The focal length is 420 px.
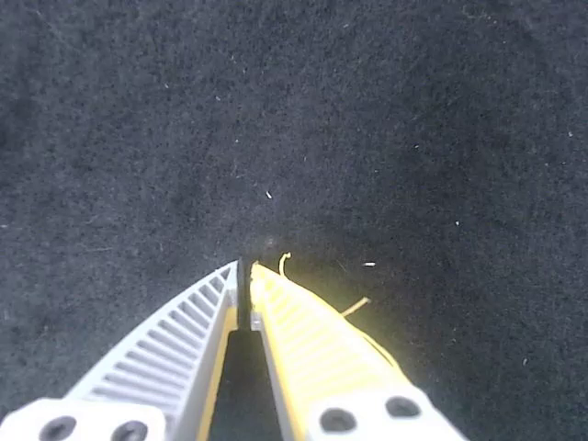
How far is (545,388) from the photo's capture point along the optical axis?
141 millimetres

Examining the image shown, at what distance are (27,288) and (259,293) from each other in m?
0.06

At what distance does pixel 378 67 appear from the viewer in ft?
0.44

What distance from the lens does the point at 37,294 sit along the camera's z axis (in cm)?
11.6

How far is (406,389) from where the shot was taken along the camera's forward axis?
7.7cm

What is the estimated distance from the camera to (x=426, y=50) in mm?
138

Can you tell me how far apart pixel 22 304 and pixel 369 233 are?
0.337 ft

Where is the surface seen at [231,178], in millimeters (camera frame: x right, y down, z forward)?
(-16, -11, 127)

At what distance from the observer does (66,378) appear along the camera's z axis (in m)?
0.12

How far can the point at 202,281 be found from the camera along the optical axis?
112 mm

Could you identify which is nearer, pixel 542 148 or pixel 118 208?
pixel 118 208

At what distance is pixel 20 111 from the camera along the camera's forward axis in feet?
0.39

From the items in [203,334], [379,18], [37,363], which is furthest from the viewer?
[379,18]

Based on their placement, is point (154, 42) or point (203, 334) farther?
point (154, 42)

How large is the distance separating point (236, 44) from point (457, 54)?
0.07 metres

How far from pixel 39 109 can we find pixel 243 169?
0.06m

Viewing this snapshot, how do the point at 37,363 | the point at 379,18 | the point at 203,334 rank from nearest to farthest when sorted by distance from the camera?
the point at 203,334 → the point at 37,363 → the point at 379,18

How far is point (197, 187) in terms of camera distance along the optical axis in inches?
4.91

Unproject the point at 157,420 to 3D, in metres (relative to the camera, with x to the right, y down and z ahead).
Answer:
(-0.020, 0.033, 0.068)

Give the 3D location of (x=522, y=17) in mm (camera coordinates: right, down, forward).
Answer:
(82, -67, 144)

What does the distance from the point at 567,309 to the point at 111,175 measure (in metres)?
0.15

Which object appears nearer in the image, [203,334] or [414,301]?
[203,334]

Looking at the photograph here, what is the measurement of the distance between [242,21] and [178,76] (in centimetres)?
2.6
